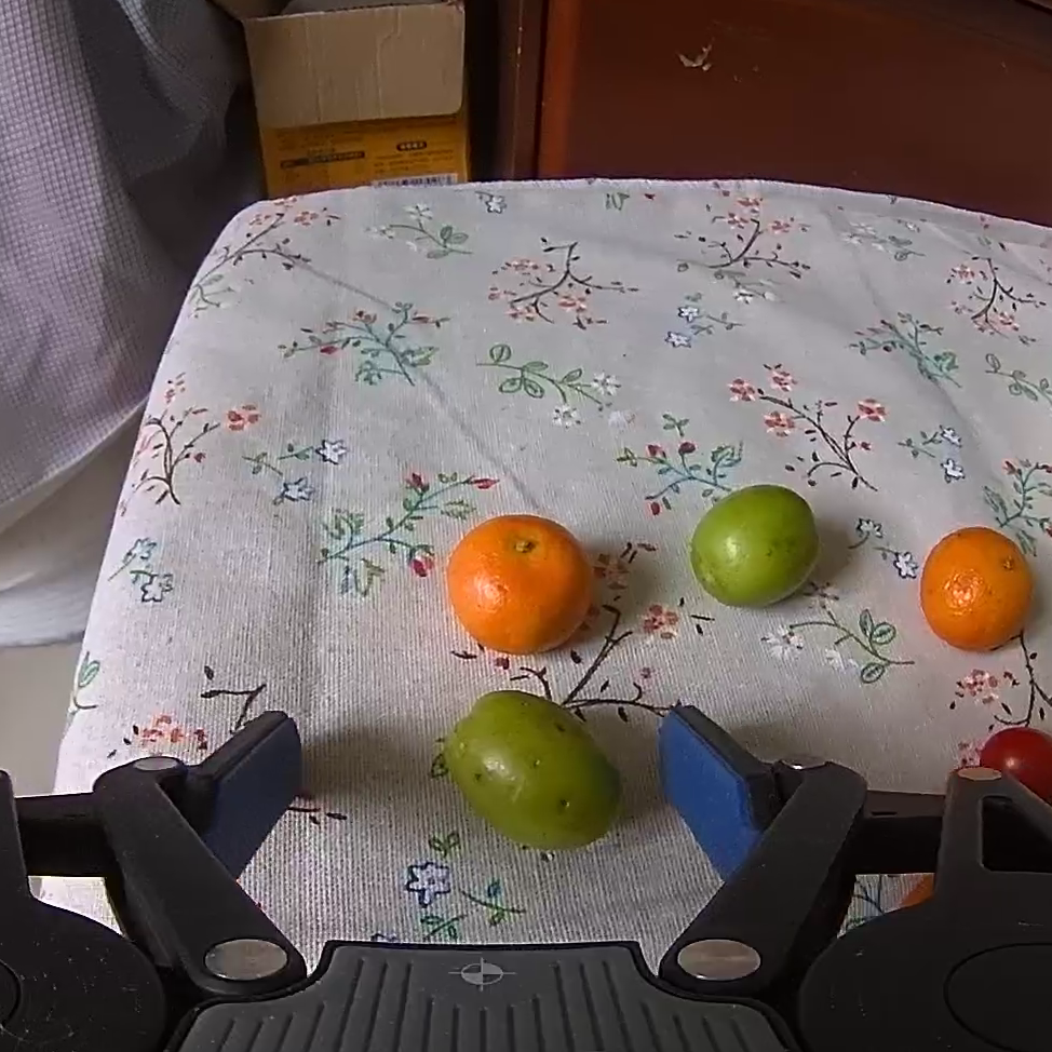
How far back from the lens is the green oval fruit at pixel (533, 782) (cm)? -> 14.2cm.
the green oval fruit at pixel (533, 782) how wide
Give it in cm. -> 3.5cm.
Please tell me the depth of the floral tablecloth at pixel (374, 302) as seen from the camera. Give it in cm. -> 27.7cm.
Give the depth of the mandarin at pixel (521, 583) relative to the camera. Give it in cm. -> 17.3cm.
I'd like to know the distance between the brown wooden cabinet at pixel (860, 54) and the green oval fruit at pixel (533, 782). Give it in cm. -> 33.4cm.
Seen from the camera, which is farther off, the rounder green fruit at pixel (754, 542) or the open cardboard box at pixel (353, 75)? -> The open cardboard box.
